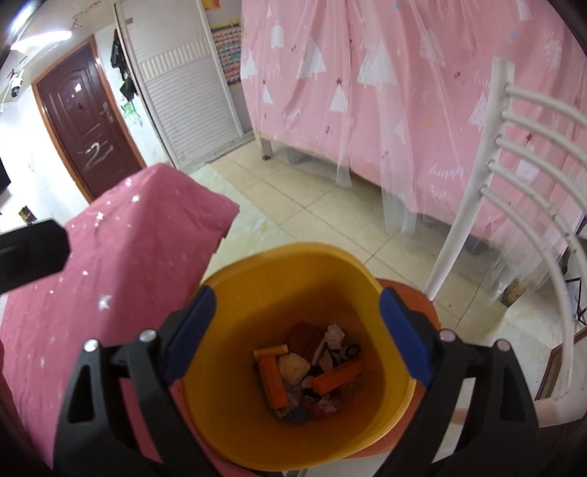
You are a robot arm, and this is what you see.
[INFO] the yellow bin at (x=235, y=367) camera range (centimeters): 28.8
[INFO] the tiled floor at (x=312, y=206) distance to camera (centimeters): 130.8
[INFO] depth to the spot at pixel (x=126, y=224) (centimeters): 17.0
[INFO] depth offset the spot at pixel (x=220, y=176) relative to the spot at pixel (x=270, y=385) (centimeters): 150.6
[INFO] deeper object, the spot at pixel (x=131, y=215) vs the spot at pixel (x=444, y=154): spot at pixel (x=444, y=154)
[INFO] which nearer the spot at pixel (x=363, y=235) or the spot at pixel (x=441, y=335): spot at pixel (x=441, y=335)
